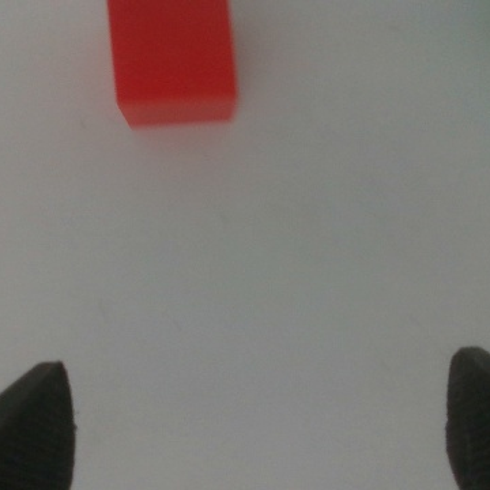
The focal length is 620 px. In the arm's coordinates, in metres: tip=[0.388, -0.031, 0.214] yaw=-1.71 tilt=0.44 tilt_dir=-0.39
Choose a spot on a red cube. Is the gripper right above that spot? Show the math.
Red cube: at (173, 63)
Going straight down, the gripper lands at: (213, 331)
Offset right in the image ≈ -0.016 m
Offset up in the image ≈ 0.117 m
Image right, in the arm's axes = (cos(yaw), sin(yaw)) = (cos(-1.71), sin(-1.71)) = (-0.139, -0.990)
Image up, in the arm's axes = (-sin(yaw), cos(yaw)) = (0.990, -0.139)
Move = offset right × image right + offset up × image up = -0.016 × (-0.139, -0.990) + 0.117 × (0.990, -0.139) = (0.118, 0.000) m
Target = tip + move = (0.388, -0.031) + (0.118, 0.000) = (0.506, -0.031) m
Length of the move = √(0.118² + 0.000²) = 0.118 m
Lined up (within 0.02 m)? 0.118 ≥ 0.02, so no
